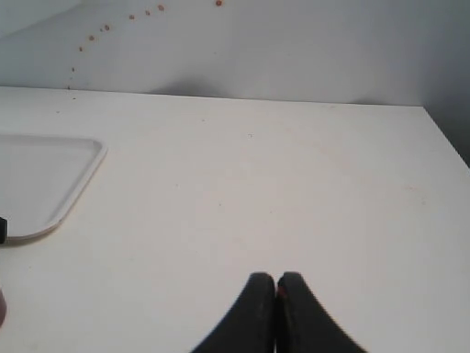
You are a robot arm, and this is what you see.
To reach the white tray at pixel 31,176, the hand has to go left.
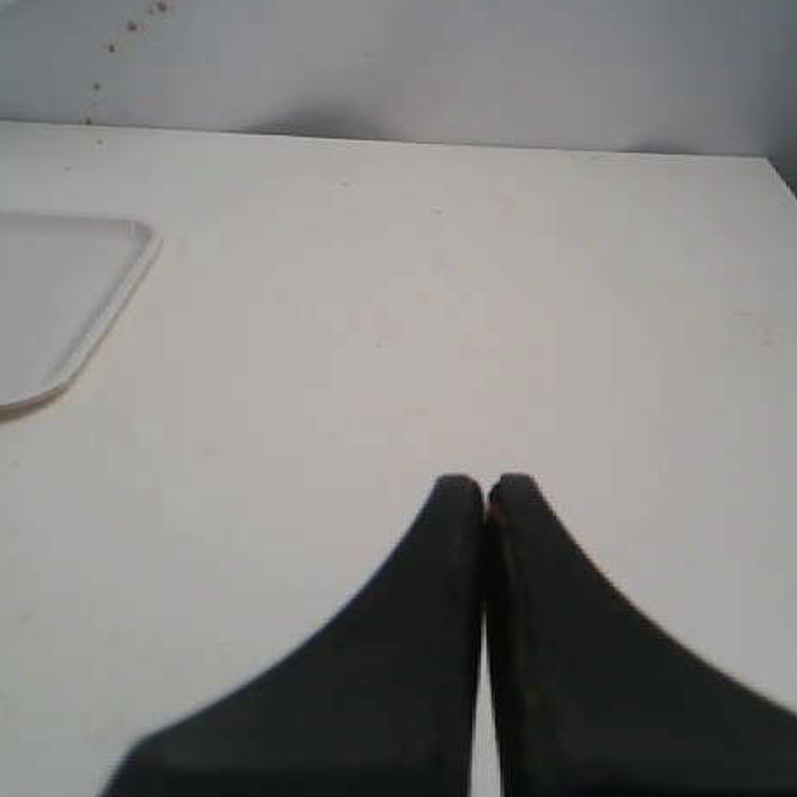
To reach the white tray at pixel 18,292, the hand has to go left.
